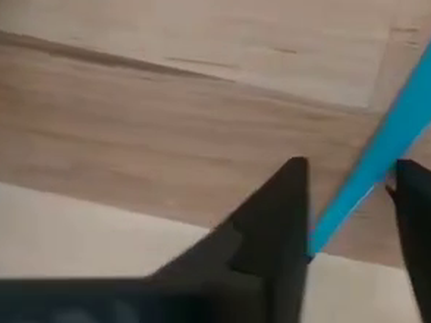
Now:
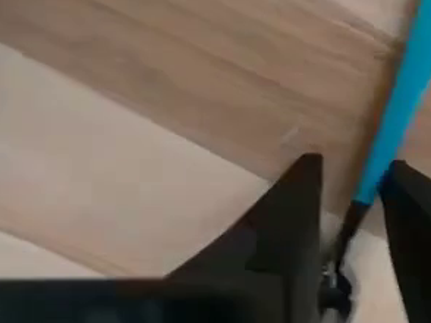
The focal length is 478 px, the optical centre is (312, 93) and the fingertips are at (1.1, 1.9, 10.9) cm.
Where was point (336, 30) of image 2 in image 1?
[262, 105]
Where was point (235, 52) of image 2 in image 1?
[189, 144]
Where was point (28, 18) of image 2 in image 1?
[27, 161]
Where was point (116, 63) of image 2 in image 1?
[102, 178]
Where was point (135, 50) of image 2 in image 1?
[112, 164]
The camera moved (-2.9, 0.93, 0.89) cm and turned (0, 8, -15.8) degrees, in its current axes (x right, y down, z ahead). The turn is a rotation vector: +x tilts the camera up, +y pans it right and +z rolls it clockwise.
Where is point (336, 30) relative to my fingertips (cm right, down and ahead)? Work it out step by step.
Same point in image 1: (262, 105)
Lens distortion: small
With the camera's turn undone = (262, 105) rotated by (0, -8, 15.8) degrees = (192, 82)
Shift in x = 192 - 336 = -144 px
Pixels from centre = 192 - 312 = -120 px
Depth = (focal length * move right - pixels from centre * move ahead) / shift = (478 * (-2.9) - (-120) * 0.89) / (-144) = (-1386.2 - (-106.8)) / (-144) = -1279.4 / (-144) = 8.9 cm
Right of the camera = (x - centre x) * depth / focal length = (336 - 312) * 8.9 / 478 = 0.4 cm
Down from the camera = (y - centre y) * depth / focal length = (30 - 93) * 8.9 / 478 = -1.2 cm
From the fingertips = (right, down, depth) - fingertips = (0.4, -1.2, 8.9) - (1.1, 1.9, 10.9) = (-0.7, -3.1, -2.0) cm
Would closing now pinch that exact spot? no
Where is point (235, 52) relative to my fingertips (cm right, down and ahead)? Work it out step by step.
Same point in image 1: (189, 144)
Lens distortion: small
With the camera's turn undone = (189, 144) rotated by (0, -8, 15.8) degrees = (106, 100)
Shift in x = 106 - 235 = -129 px
Pixels from centre = 106 - 312 = -206 px
Depth = (focal length * move right - pixels from centre * move ahead) / shift = (478 * (-2.9) - (-206) * 0.89) / (-129) = (-1386.2 - (-183.34)) / (-129) = -1202.86 / (-129) = 9.3 cm
Right of the camera = (x - centre x) * depth / focal length = (235 - 312) * 9.3 / 478 = -1.5 cm
Down from the camera = (y - centre y) * depth / focal length = (52 - 93) * 9.3 / 478 = -0.8 cm
From the fingertips = (right, down, depth) - fingertips = (-1.5, -0.8, 9.3) - (1.1, 1.9, 10.9) = (-2.6, -2.7, -1.6) cm
Would closing now pinch that exact spot? no
